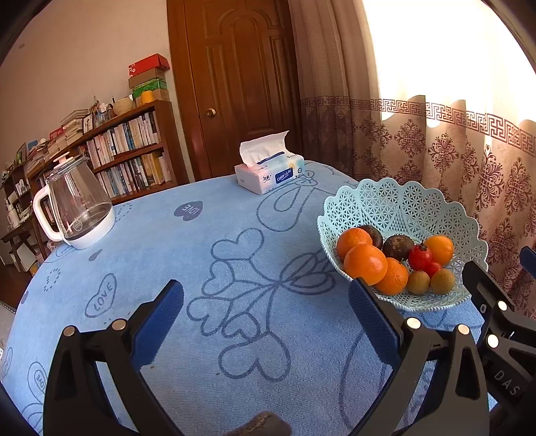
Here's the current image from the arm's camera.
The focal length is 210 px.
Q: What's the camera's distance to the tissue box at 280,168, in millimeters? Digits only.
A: 403
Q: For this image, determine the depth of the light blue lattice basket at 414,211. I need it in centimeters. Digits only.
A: 25
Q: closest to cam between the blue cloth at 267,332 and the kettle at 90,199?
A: blue cloth
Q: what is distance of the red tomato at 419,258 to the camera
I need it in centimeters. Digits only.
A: 17
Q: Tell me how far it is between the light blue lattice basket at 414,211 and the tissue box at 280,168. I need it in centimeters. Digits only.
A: 26
